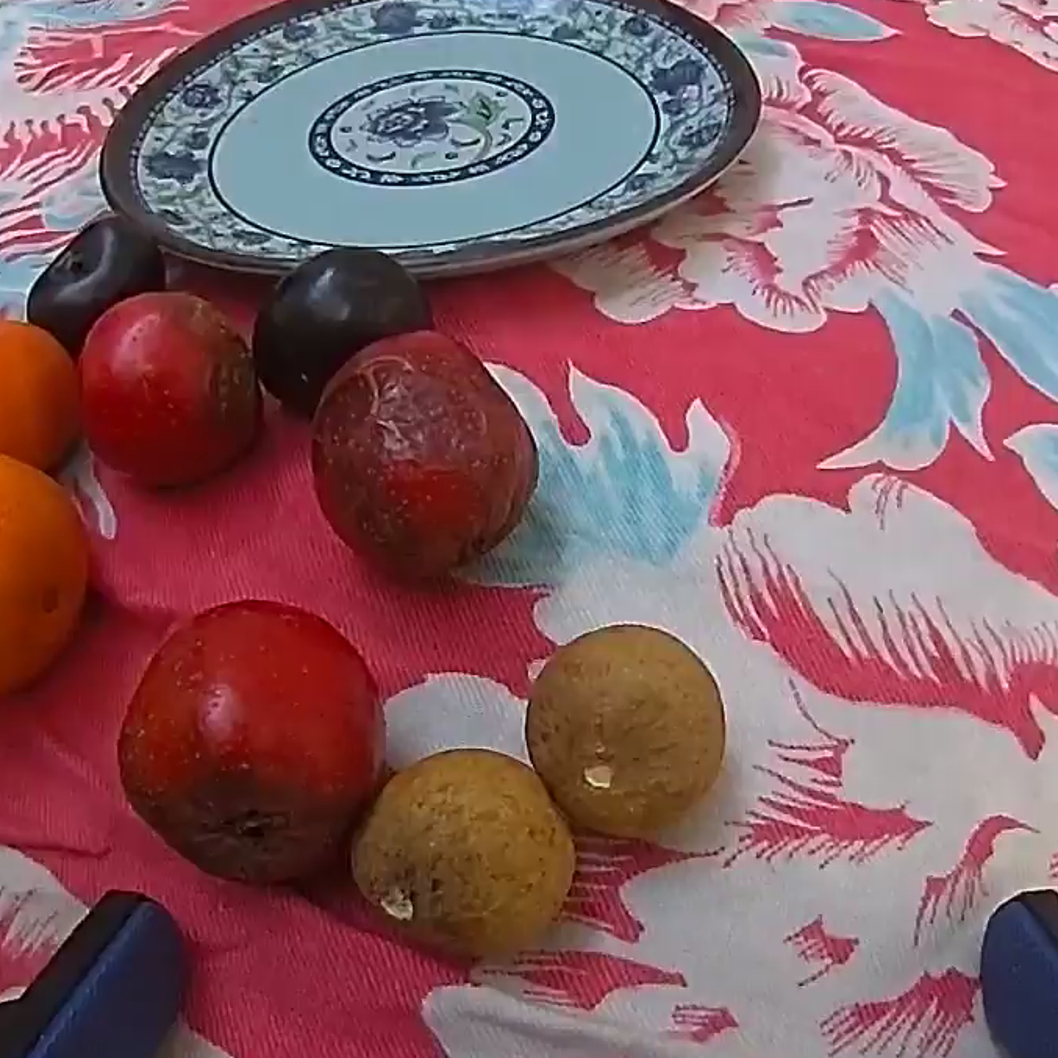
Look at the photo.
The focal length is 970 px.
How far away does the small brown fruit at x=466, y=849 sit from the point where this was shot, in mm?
Looks like 98 millimeters.
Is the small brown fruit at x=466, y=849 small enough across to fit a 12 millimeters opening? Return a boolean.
False
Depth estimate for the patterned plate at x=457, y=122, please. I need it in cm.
It's 20 centimeters away.
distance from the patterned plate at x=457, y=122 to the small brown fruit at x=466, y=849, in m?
approx 0.17 meters
